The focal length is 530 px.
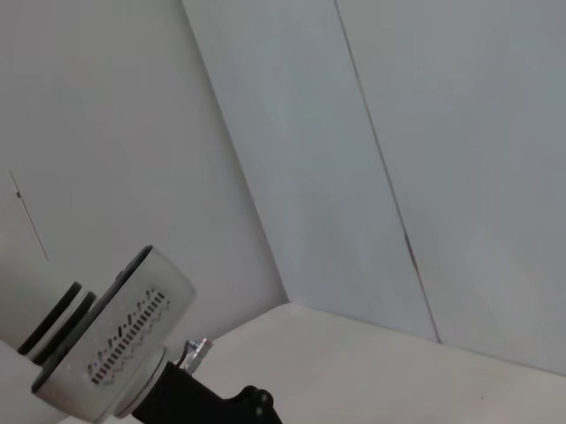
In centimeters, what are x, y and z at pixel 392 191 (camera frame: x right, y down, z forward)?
(12.9, -2.8, 66.7)

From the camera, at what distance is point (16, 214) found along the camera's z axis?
0.834 meters

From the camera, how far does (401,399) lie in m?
0.621

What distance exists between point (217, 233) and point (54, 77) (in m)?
0.379

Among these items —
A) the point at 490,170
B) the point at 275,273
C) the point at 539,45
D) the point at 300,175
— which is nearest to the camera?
the point at 539,45

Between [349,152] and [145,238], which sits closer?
[349,152]

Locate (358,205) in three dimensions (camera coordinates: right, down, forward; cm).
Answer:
(9.6, -1.1, 73.8)

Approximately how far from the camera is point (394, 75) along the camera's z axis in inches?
23.36

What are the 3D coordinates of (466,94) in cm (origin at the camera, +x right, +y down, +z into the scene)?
(17.3, -11.7, 52.5)

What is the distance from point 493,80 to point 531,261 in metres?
0.183

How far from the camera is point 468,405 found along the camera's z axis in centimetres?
57.1

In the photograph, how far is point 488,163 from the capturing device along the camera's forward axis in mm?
533

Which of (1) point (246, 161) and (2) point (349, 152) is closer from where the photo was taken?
(2) point (349, 152)

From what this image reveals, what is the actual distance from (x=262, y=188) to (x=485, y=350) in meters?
0.473

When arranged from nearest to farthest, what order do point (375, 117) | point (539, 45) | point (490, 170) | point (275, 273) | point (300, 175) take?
point (539, 45) → point (490, 170) → point (375, 117) → point (300, 175) → point (275, 273)

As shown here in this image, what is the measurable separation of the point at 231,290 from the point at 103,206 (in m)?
0.285

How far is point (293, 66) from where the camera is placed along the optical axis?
74.4 cm

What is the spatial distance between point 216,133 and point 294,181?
0.711 ft

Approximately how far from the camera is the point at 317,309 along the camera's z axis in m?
0.969

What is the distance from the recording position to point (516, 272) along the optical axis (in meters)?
0.556

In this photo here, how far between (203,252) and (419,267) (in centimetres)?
45.1

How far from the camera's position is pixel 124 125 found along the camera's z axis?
0.911 m

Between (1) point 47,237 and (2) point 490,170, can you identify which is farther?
(1) point 47,237
